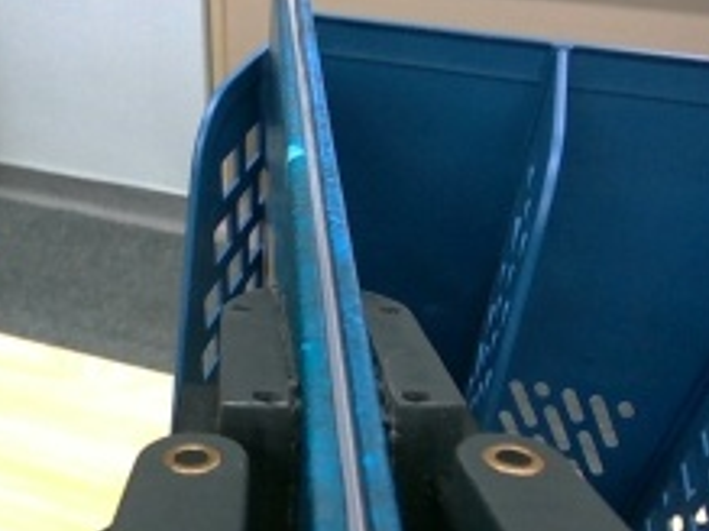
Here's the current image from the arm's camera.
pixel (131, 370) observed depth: 0.47 m
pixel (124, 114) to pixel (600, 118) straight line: 1.45 m
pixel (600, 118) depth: 0.23 m
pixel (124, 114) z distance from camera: 1.53 m
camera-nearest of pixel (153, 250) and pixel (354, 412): Pixel (354, 412)
